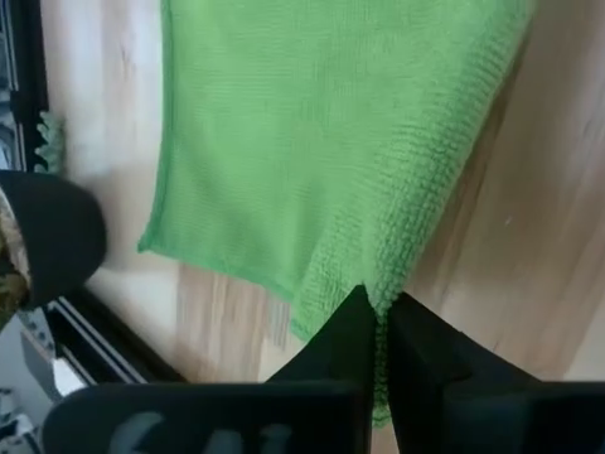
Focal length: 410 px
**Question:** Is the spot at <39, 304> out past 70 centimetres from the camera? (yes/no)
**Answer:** no

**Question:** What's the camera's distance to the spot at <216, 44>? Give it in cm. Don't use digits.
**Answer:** nineteen centimetres

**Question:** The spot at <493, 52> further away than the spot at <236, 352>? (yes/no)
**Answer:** no

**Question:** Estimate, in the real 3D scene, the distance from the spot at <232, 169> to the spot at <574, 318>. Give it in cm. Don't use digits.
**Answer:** fifteen centimetres

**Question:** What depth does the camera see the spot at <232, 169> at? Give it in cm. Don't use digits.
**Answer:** twenty centimetres

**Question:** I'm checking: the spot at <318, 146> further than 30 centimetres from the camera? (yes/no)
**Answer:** no

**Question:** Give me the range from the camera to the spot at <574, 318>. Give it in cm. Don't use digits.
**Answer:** twelve centimetres

